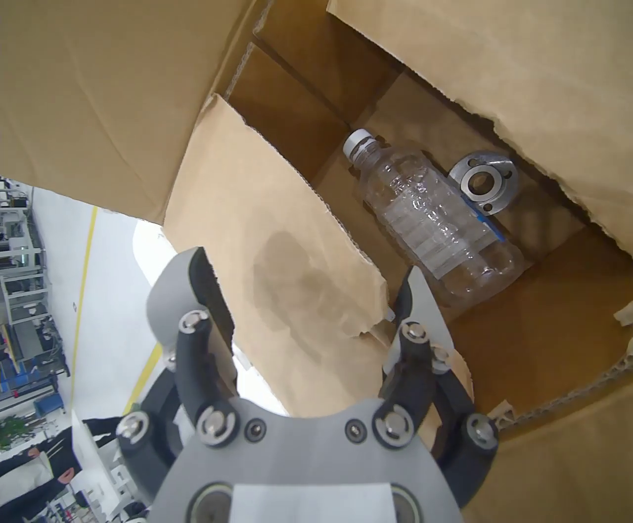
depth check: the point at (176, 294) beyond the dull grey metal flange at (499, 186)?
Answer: No.
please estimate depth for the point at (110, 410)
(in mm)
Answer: ~2774 millimetres.
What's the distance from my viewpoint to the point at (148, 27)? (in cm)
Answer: ~12.3 centimetres.
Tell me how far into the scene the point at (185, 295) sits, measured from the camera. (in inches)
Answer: ~3.5 inches.
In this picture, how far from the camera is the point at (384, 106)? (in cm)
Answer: ~24.9 centimetres.
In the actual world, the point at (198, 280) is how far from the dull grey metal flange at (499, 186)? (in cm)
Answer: ~25.3 centimetres.
